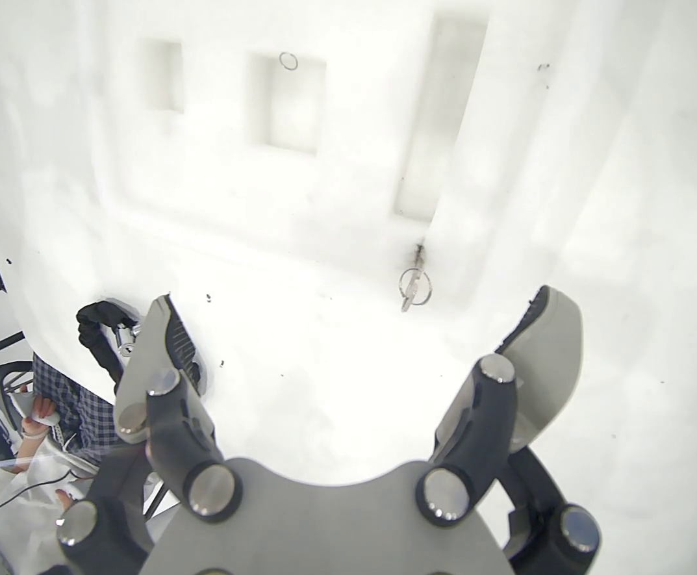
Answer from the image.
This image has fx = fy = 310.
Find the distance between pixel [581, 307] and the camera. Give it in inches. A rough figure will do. 7 in
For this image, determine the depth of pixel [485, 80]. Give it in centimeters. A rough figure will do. 14 cm
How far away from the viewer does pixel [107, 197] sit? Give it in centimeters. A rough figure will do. 24 cm
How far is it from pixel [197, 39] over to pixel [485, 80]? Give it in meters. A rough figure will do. 0.17 m
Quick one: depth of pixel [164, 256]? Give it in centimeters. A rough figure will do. 30 cm
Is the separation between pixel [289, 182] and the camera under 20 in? yes
